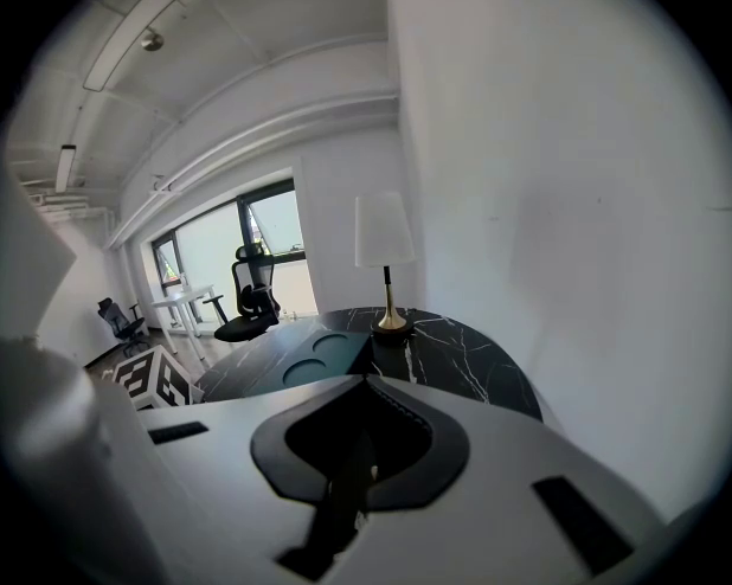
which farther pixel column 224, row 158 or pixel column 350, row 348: Pixel column 224, row 158.
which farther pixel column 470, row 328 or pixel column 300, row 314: Pixel column 300, row 314.
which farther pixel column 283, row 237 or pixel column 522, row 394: Pixel column 283, row 237.
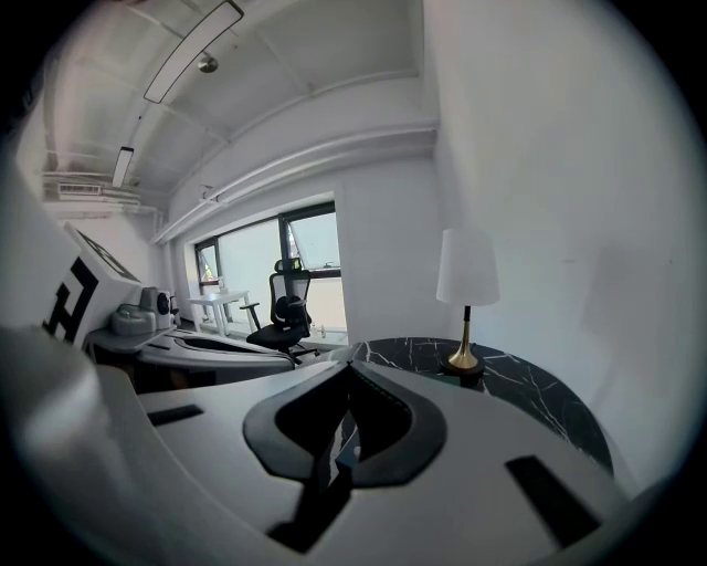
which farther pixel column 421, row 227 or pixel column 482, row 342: Pixel column 421, row 227.
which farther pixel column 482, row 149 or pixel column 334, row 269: Pixel column 334, row 269.
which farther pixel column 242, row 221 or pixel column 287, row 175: Pixel column 242, row 221.
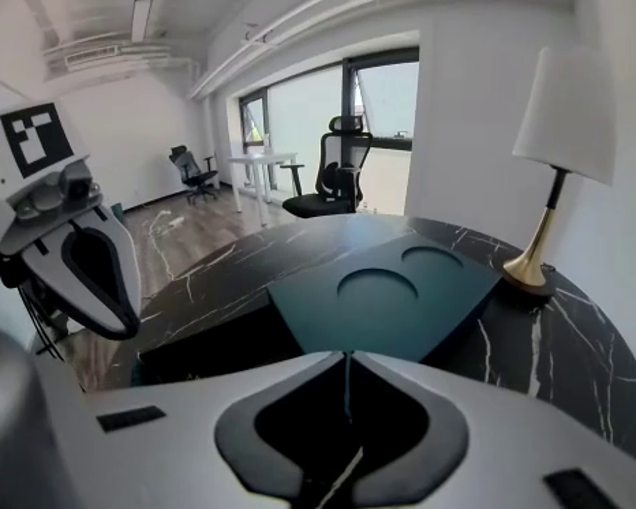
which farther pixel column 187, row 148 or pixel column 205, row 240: Pixel column 187, row 148.
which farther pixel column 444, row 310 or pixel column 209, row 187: Pixel column 209, row 187.
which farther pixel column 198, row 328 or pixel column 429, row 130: Pixel column 429, row 130.
